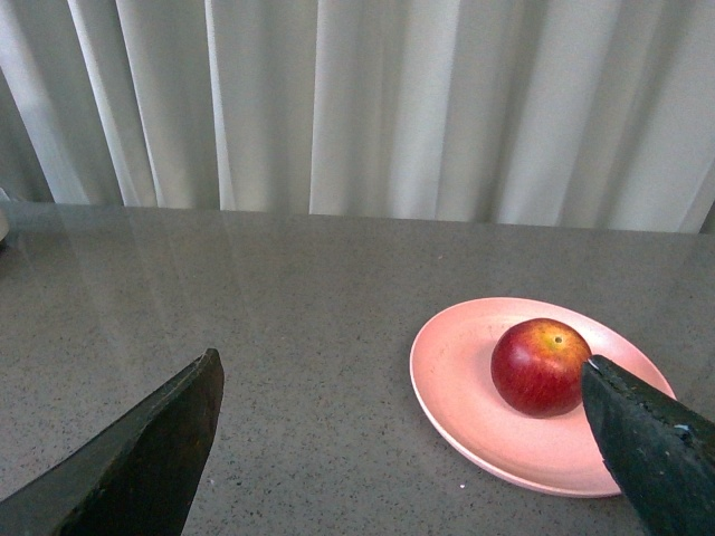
Robot self-check: advance 5.9 in in gripper direction; still short of the apple?
Options: Yes | No
Yes
Which way should the end effector shift to line up with the apple, left or right?
Options: left | right
right
